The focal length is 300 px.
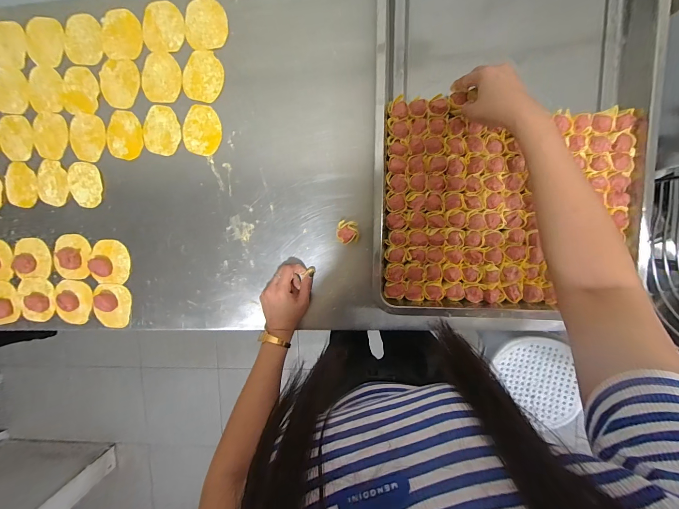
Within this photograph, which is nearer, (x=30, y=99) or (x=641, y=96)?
(x=641, y=96)

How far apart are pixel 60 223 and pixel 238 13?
50.0 centimetres

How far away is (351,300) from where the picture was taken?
1.749ft

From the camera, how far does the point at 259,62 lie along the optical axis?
1.657 feet

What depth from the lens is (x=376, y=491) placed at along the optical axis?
0.201m

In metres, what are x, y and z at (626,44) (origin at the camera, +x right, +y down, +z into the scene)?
(0.415, -0.303, 0.434)

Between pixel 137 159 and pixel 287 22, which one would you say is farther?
pixel 137 159

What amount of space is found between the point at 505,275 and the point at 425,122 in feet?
0.868

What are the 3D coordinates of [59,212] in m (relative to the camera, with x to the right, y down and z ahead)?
(-0.526, -0.080, 0.566)

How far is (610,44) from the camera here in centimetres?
44.9

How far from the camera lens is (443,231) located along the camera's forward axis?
474 mm

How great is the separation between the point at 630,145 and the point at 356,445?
1.782 feet

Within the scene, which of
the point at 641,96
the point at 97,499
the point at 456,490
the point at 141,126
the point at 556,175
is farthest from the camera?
the point at 97,499

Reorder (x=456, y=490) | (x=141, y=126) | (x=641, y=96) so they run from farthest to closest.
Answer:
(x=141, y=126)
(x=641, y=96)
(x=456, y=490)

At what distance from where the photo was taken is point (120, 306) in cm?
57.3

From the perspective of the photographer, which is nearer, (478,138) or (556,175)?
(556,175)

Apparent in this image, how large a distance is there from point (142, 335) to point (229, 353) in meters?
0.399

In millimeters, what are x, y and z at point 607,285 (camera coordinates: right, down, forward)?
(256, 30, 287)

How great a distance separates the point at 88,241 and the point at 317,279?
439 mm

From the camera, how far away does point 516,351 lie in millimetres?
825

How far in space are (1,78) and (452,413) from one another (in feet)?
2.925

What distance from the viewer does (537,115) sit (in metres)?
0.347

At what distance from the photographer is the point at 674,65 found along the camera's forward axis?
52.6 cm
